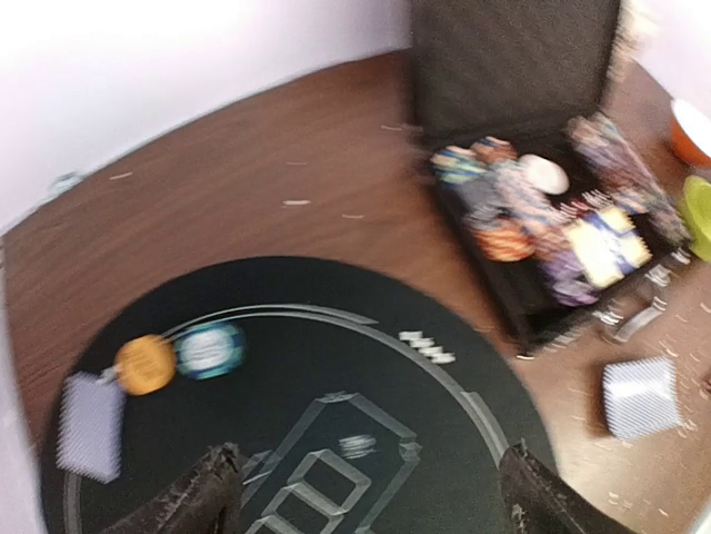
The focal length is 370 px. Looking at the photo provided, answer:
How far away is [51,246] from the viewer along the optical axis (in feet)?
1.020

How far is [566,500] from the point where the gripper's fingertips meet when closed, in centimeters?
5.3

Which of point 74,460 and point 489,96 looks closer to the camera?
point 74,460

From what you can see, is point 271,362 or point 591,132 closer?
point 271,362

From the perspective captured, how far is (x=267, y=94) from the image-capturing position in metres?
0.398

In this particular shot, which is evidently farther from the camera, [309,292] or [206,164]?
[206,164]

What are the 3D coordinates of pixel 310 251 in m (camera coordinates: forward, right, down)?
(0.326, -0.049, -0.023)

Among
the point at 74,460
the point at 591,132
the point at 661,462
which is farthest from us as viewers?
the point at 591,132

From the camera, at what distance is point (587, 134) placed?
358 mm

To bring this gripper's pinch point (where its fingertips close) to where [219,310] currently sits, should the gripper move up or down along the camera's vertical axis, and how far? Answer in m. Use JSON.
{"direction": "up", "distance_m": 0.025}

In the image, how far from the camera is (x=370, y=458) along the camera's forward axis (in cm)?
26.4

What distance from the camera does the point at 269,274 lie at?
0.314 m

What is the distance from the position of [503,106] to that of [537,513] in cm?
37.3

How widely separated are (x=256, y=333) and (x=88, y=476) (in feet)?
0.688

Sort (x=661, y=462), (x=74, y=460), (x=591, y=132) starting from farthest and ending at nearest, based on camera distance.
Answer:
(x=591, y=132) → (x=661, y=462) → (x=74, y=460)

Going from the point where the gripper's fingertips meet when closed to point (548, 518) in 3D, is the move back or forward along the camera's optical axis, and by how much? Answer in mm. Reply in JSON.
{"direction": "back", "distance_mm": 31}

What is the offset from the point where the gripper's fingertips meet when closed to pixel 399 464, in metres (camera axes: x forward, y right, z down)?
(0.171, 0.025, 0.092)

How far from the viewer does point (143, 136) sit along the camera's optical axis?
372 millimetres

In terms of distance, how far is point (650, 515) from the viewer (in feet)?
0.814

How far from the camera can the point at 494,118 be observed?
13.71 inches

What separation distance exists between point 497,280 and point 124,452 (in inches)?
13.61

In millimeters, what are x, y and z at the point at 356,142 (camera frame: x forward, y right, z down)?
(376, -11, -142)

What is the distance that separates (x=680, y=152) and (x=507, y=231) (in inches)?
16.14

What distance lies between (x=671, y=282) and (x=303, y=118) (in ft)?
1.549

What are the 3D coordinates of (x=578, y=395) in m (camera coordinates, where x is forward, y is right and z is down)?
(0.293, 0.194, 0.107)

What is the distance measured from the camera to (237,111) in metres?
0.386
